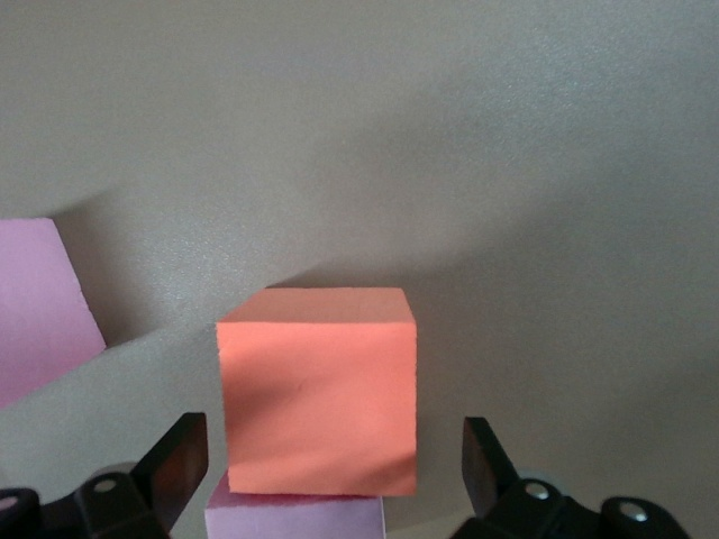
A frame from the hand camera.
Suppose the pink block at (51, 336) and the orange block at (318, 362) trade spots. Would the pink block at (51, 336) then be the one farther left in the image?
no
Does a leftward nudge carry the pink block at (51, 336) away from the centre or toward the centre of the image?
away from the centre
